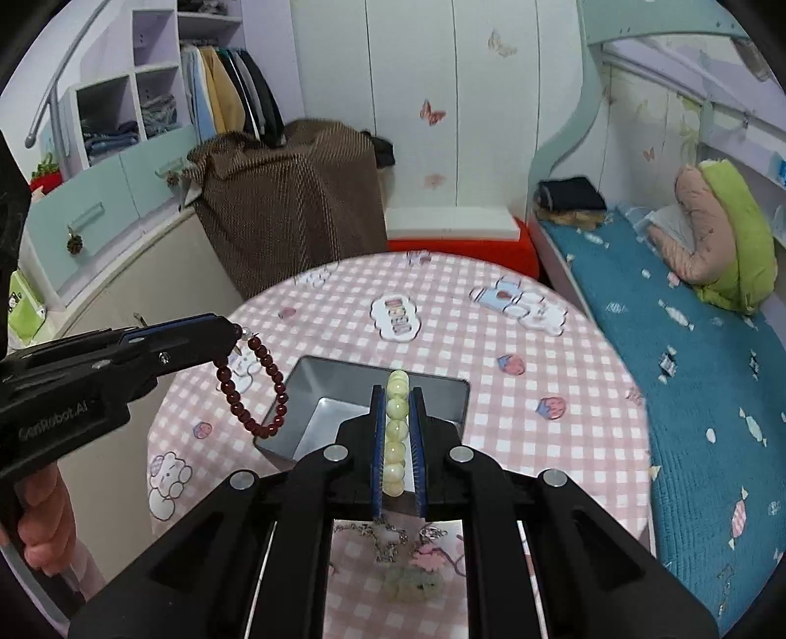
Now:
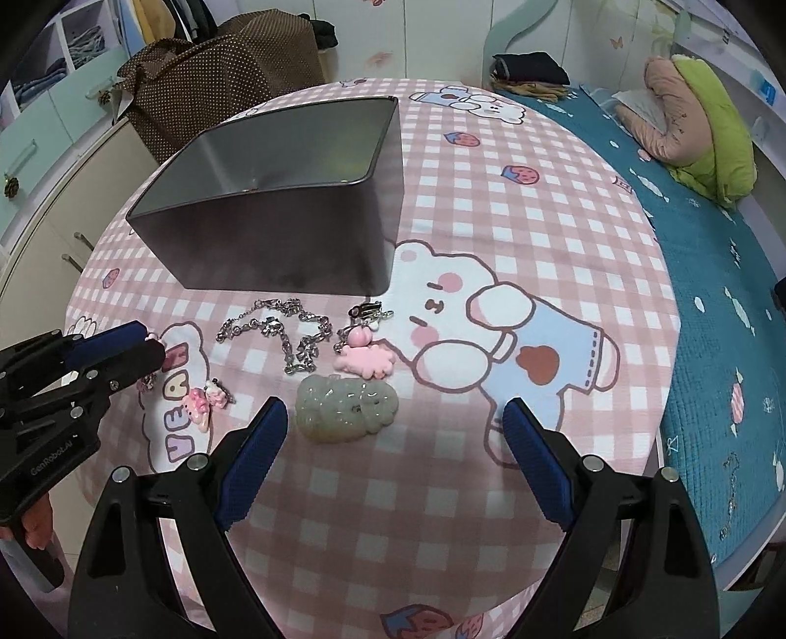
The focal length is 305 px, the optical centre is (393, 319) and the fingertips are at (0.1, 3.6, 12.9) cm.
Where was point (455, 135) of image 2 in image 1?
[506, 359]
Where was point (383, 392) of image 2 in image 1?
[436, 580]
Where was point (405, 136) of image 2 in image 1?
[465, 359]
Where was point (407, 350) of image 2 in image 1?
[453, 555]
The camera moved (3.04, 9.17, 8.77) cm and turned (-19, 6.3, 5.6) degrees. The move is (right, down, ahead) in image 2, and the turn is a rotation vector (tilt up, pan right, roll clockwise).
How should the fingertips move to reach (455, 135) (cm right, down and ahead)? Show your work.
Match in image 1: (506, 359)
Lens distortion: too large to triangulate
Depth by eye ≈ 23.4 cm
Right of the camera ≈ 5.6 cm
Down from the camera ≈ -16.5 cm
Offset = (right, down, depth) - fingertips = (5.6, -16.5, 23.4) - (0.1, 3.6, 12.9) = (5.5, -20.1, 10.5) cm
Between the fingers? no
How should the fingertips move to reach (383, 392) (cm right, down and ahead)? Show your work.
Match in image 1: (436, 580)
Lens distortion: too large to triangulate
Depth by eye ≈ 12.8 cm
Right of the camera = (x - centre x) × depth / focal length = (383 - 393) × 12.8 / 305 = -0.4 cm
Down from the camera = (y - centre y) × depth / focal length = (392 - 319) × 12.8 / 305 = 3.1 cm
Offset = (right, down, depth) - fingertips = (-0.4, 3.1, 12.8) - (0.1, 3.6, 12.9) = (-0.5, -0.5, -0.1) cm
Between the fingers? yes
